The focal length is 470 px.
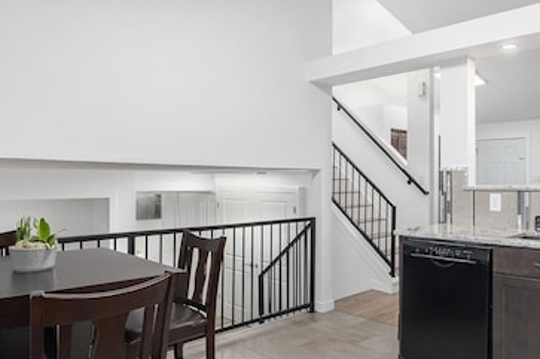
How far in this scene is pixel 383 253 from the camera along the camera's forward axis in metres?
5.28

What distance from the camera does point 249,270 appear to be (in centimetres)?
593

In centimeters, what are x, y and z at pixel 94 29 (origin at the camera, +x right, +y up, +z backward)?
(-118, 103, -339)

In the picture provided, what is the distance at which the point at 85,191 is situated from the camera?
4.96 metres

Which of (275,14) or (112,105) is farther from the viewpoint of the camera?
(275,14)

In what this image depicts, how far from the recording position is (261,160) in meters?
4.16

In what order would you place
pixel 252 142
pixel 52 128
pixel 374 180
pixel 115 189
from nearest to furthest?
pixel 52 128 < pixel 252 142 < pixel 115 189 < pixel 374 180

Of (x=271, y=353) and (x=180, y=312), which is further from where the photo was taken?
(x=271, y=353)

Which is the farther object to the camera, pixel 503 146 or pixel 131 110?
pixel 503 146

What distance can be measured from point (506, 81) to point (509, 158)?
184cm

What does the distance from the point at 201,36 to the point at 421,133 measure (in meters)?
3.55

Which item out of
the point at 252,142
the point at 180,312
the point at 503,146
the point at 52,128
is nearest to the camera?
the point at 180,312

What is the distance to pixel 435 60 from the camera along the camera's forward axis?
3427mm

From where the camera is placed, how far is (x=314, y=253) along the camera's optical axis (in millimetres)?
4542

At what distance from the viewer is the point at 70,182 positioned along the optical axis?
483 centimetres

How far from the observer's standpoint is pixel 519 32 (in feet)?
9.11

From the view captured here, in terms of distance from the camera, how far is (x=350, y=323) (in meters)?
4.08

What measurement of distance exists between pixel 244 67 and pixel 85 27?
1.23 metres

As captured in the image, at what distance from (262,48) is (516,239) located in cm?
263

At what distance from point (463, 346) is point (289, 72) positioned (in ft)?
8.99

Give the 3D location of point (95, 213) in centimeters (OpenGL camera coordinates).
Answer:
(-194, -39, -566)

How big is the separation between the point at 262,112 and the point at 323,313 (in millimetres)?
1978

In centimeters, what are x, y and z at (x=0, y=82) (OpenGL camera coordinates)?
(-164, 60, -315)
